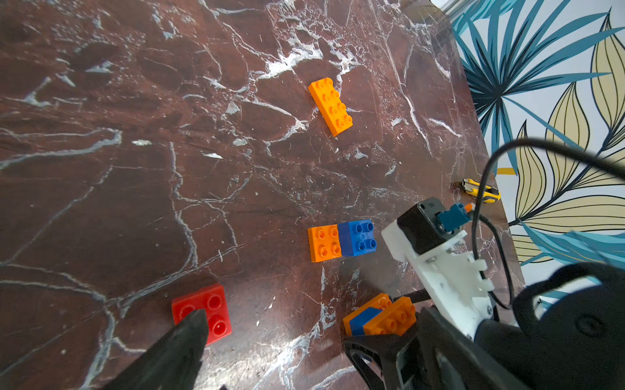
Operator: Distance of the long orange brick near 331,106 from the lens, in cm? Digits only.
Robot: 27
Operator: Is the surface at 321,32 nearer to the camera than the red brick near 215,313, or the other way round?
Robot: red brick near 215,313
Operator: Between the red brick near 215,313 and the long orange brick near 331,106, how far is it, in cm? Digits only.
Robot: 23
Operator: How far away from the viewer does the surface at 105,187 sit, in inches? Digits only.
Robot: 6
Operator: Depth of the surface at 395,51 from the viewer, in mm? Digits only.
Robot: 403
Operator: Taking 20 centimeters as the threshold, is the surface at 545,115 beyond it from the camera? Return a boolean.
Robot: True
